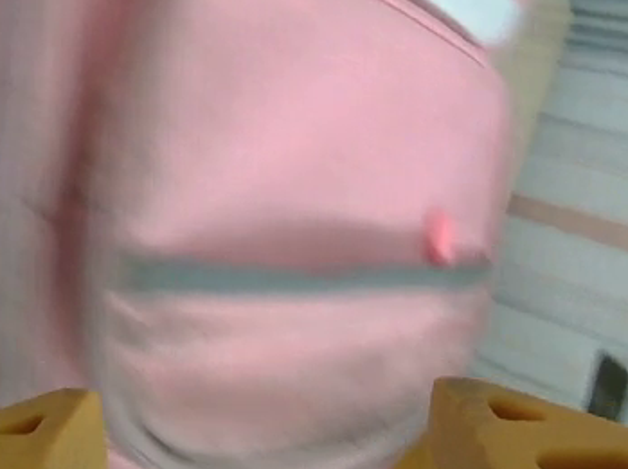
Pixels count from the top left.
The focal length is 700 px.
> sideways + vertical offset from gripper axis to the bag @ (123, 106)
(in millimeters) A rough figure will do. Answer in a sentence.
In the wrist camera view, aligning the jaws with the bag @ (123, 106) takes a move of 33 mm to the left and 7 mm up.
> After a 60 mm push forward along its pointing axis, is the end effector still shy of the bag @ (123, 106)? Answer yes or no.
Yes.
